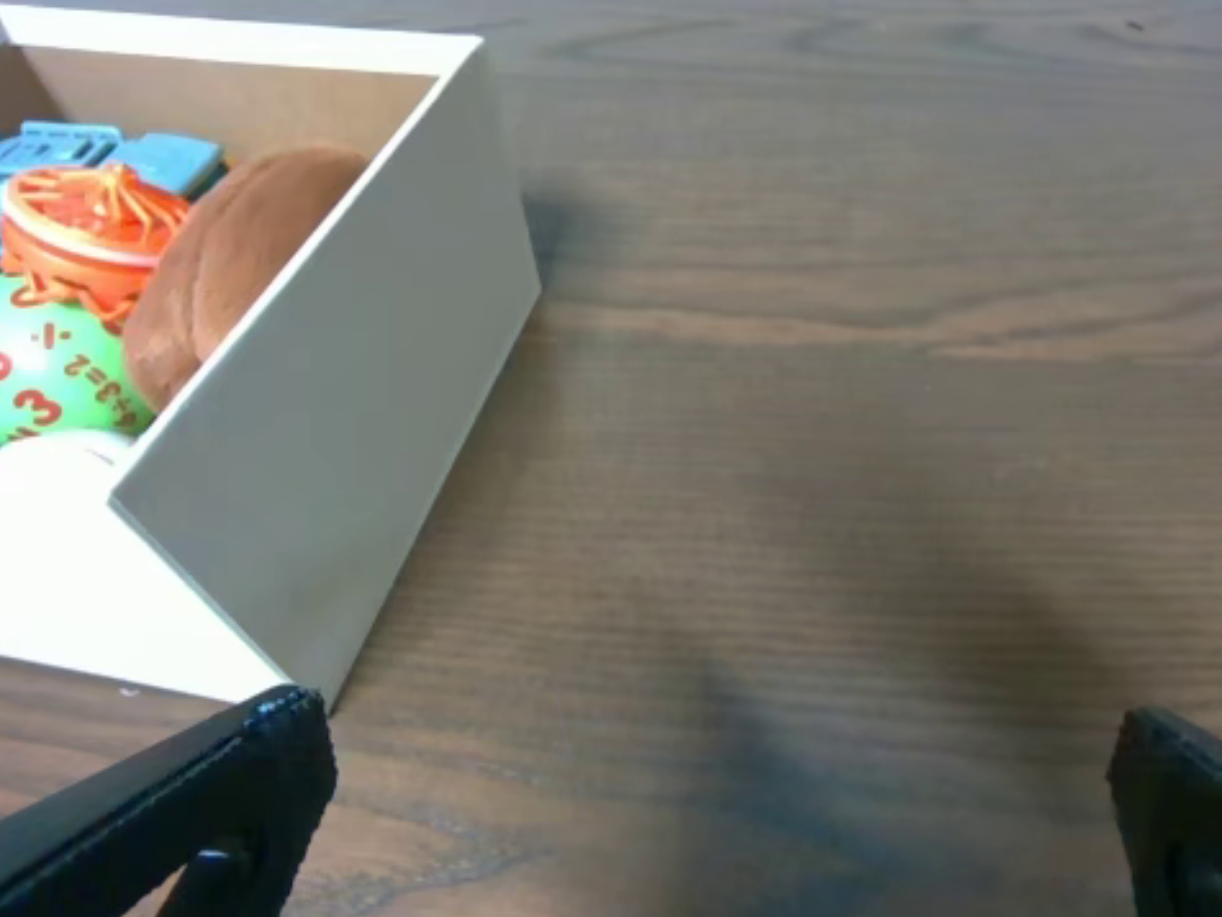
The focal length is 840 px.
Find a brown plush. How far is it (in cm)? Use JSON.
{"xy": [255, 217], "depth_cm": 22.3}
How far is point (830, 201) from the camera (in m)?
0.375
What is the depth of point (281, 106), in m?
0.288
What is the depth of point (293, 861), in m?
0.090
